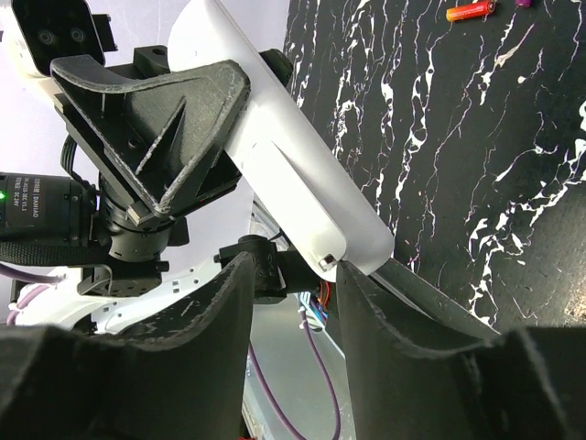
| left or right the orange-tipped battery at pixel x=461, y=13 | right |
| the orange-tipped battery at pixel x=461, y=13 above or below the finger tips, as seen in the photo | above |
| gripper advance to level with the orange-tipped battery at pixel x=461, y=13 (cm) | 25.9 |
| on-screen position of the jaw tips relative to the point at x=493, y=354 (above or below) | above |
